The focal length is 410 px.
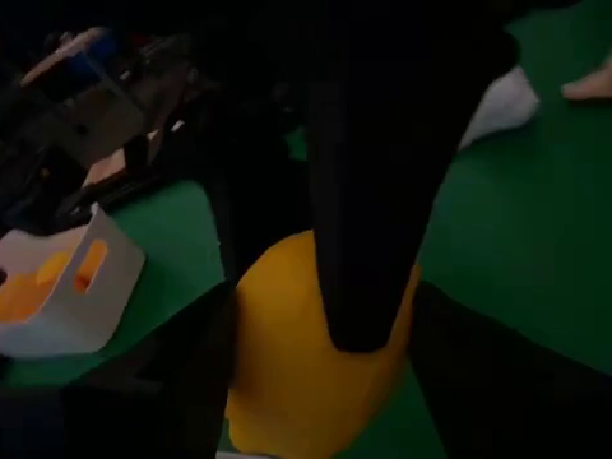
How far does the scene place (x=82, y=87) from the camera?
11.329 feet

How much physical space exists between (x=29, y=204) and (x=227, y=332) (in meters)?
2.412

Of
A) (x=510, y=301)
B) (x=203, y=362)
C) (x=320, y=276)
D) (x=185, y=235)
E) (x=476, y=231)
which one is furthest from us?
(x=185, y=235)

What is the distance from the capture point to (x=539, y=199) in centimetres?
27.0

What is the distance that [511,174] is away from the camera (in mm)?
291

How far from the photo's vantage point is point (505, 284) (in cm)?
25.1

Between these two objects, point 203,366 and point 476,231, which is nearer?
point 203,366

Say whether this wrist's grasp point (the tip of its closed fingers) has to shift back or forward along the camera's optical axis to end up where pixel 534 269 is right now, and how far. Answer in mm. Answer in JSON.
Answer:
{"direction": "forward", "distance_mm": 137}

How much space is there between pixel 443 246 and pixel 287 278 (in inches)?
8.11

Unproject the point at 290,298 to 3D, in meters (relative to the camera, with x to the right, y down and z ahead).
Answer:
(-0.004, 0.017, 0.101)

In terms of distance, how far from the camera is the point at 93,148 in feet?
9.979

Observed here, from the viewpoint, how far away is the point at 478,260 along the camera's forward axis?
0.878 feet

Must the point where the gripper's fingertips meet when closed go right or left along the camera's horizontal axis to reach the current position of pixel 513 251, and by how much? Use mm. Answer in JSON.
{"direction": "right", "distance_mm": 122}

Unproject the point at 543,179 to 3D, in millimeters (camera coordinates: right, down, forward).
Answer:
(157, -33, 277)

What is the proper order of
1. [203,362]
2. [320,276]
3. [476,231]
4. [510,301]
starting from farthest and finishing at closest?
1. [476,231]
2. [510,301]
3. [320,276]
4. [203,362]

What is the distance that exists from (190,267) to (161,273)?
0.137 feet

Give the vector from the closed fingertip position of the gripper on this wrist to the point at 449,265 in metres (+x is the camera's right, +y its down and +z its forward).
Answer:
(0.088, 0.004, 0.165)

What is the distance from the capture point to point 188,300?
38.2cm

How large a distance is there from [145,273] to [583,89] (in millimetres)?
423

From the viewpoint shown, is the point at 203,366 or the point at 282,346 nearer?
the point at 203,366

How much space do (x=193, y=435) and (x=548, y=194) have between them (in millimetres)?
272

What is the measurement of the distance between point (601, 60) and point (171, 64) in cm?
336.8

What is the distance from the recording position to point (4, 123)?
3.016m

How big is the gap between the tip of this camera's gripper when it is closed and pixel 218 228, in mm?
55

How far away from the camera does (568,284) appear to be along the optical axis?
23.3 cm

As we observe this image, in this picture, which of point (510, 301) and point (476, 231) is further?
point (476, 231)

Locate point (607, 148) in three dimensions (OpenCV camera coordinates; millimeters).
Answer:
(192, -52, 268)
